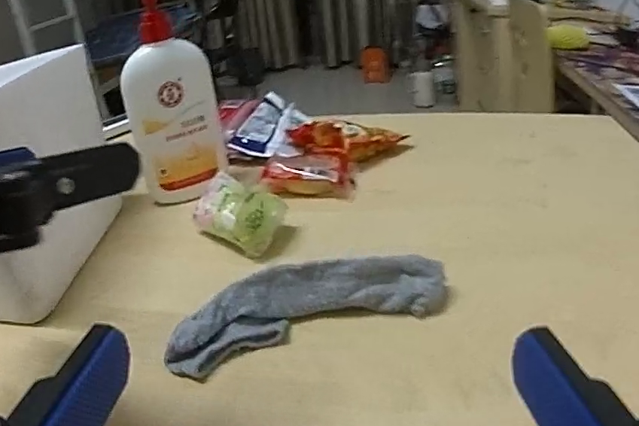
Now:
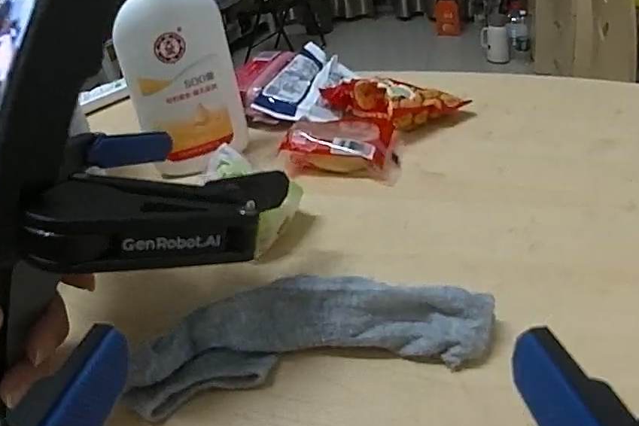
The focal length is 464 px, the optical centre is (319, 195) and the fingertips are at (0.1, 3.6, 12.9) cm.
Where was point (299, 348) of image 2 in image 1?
[304, 312]
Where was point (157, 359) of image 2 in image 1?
[197, 326]
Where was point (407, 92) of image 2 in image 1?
[358, 130]
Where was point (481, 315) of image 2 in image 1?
[435, 274]
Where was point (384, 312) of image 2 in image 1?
[366, 277]
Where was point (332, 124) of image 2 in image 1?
[298, 158]
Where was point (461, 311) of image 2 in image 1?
[421, 271]
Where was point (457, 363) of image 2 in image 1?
[422, 311]
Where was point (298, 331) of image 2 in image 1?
[304, 298]
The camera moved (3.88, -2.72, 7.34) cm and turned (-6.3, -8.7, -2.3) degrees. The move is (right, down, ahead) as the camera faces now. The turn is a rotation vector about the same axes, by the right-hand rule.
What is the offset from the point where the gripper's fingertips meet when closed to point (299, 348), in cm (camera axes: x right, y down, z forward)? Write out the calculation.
Match in image 1: (304, 312)
Lens distortion: small
Without the rotation = (304, 312) rotated by (6.3, 8.7, 2.3) degrees = (371, 260)
Parallax in y = 260 − 348 = -88 px
Pixels from centre = 260 − 195 = 65 px
Depth = (focal length × move down − pixels from centre × move ahead) ÷ parallax = (464 × (-2.72) − 65 × 7.34) ÷ (-88) = (-1262.08 − 477.1) ÷ (-88) = -1739.18 ÷ (-88) = 19.8 cm
Right of the camera ≈ -0.9 cm
Down from the camera ≈ 6.8 cm
From the fingertips = (right, down, depth) − fingertips = (-0.9, 6.8, 19.8) − (0.1, 3.6, 12.9) = (-1.0, 3.2, 6.9) cm
Is that point where the fingertips would close? no
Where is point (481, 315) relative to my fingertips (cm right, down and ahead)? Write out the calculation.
Match in image 1: (435, 274)
Lens distortion: noticeable, but triangulation still works here
Without the rotation = (435, 274) rotated by (6.3, 8.7, 2.3) degrees = (509, 231)
Parallax in y = 231 − 315 = -84 px
Pixels from centre = 231 − 195 = 36 px
Depth = (focal length × move down − pixels from centre × move ahead) ÷ parallax = (464 × (-2.72) − 36 × 7.34) ÷ (-84) = (-1262.08 − 264.24) ÷ (-84) = -1526.32 ÷ (-84) = 18.2 cm
Right of the camera ≈ 6.8 cm
Down from the camera ≈ 5.0 cm
From the fingertips = (right, down, depth) − fingertips = (6.8, 5.0, 18.2) − (0.1, 3.6, 12.9) = (6.7, 1.4, 5.3) cm
Is that point where the fingertips would close? no
